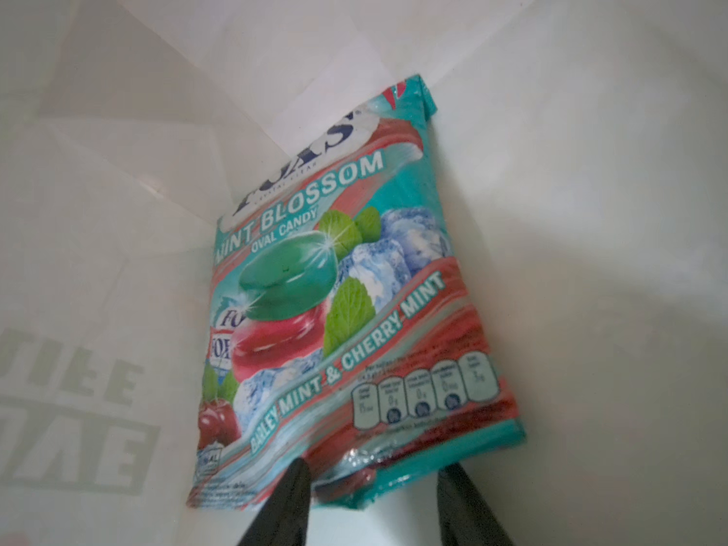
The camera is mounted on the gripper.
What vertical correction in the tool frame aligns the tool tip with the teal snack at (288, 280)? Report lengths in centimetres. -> Up: 3.3 cm.
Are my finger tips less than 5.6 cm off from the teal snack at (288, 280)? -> No.
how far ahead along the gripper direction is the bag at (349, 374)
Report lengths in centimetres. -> Roughly 2.2 cm.
